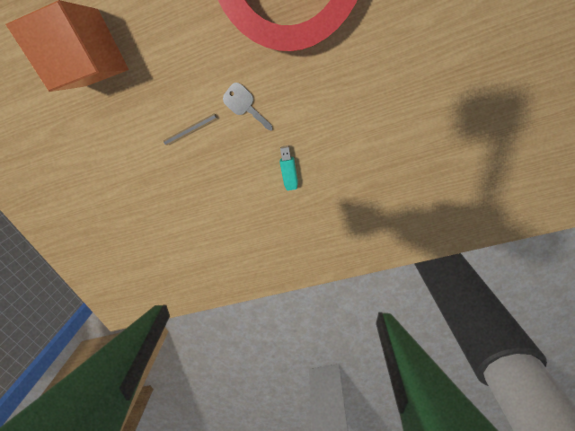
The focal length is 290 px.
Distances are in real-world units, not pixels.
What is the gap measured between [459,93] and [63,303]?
2.126 feet

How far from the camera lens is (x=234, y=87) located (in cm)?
25.1

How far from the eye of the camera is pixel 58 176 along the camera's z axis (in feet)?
0.987

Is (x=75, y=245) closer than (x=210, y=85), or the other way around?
(x=210, y=85)

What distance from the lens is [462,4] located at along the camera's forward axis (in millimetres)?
220

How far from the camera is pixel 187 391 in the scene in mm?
2147

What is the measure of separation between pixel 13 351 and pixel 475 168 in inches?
25.21

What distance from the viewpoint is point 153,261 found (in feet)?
1.154

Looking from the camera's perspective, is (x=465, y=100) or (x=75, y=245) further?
(x=75, y=245)

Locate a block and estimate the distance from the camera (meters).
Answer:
[67, 45], 0.202 meters

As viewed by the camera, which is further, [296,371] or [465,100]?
[296,371]

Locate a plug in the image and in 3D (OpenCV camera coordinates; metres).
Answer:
(288,169), at (0.001, -0.044, 0.276)

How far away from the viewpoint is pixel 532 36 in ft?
0.749

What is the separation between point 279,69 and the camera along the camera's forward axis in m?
0.246

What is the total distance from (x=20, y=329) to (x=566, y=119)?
71.7 cm

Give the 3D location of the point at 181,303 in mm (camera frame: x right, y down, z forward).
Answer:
(-141, 116, 384)

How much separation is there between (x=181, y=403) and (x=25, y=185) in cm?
248.4

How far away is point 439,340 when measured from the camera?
1785mm

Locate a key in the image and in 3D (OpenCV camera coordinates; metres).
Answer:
[243, 103], at (-0.040, -0.099, 0.257)

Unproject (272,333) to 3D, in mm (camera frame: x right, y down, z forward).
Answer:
(-92, 736, 1804)
